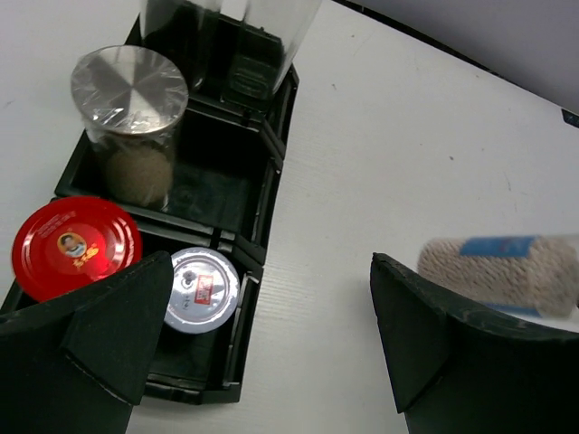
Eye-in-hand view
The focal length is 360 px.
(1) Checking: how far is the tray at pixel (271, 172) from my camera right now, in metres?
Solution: Roughly 0.369 m from the viewpoint.
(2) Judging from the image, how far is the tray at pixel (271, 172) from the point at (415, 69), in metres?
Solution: Best guess: 0.357 m.
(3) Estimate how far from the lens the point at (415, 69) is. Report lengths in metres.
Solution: About 0.568 m from the camera.
